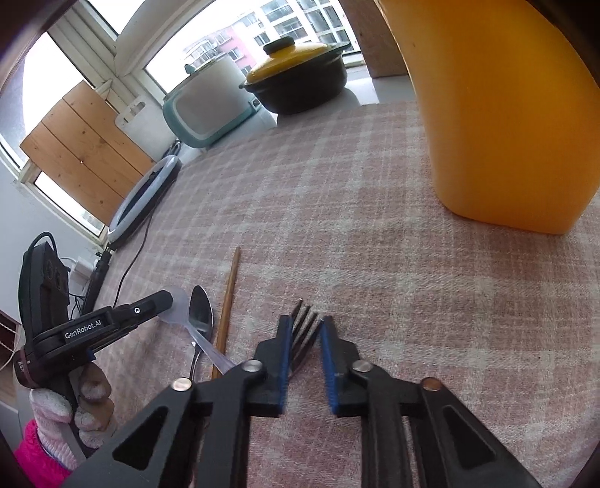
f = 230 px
> In three-dimensional space, how far apart are the spot at pixel column 118, row 272 and the spot at pixel column 263, row 130 in inches? Answer in JSON.
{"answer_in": 14.4}
> Check which of the fork @ column 302, row 319 and the spot at pixel column 432, row 344 is farther from the camera. Answer in JSON.
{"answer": "fork @ column 302, row 319"}
> Give the range difference of the checked cloth @ column 337, row 210 relative to the spot at pixel column 300, row 456. [inches] Answer in JSON.
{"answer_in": 2.9}
> From the checked cloth @ column 337, row 210, how far is the fork @ column 302, row 319 in inches? Answer in JSON.
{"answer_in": 3.3}
> What's the 3D distance the spot at pixel column 432, row 344 to the spot at pixel column 419, row 118 in inches? Answer in JSON.
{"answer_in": 8.3}
> How far away from the viewer does the spot at pixel column 413, row 243 sit in inches? Answer in JSON.
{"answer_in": 5.0}
> For this image, determine the depth of the spot at pixel column 118, row 272. [inches] Answer in JSON.
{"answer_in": 13.2}
